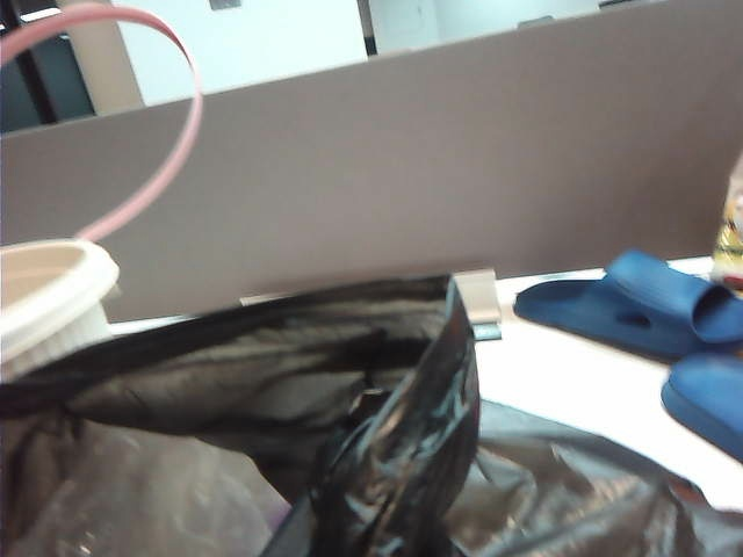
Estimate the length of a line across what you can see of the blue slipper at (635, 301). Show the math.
Real size ≈ 10.4 cm
Opposite edges: (622, 347), (649, 255)
Size in pixels = √((649 - 622)² + (347 - 255)²) = 96 px
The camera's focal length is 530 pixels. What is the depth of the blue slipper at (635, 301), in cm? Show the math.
Distance = focal length · real size / size in pixels = 530 · 10.4 / 96 = 57.4 cm
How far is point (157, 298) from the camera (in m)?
0.851
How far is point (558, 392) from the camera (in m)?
0.518
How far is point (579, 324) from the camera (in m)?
0.595
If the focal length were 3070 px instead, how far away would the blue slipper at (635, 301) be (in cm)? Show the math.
Distance = focal length · real size / size in pixels = 3070 · 10.4 / 96 = 332.6 cm
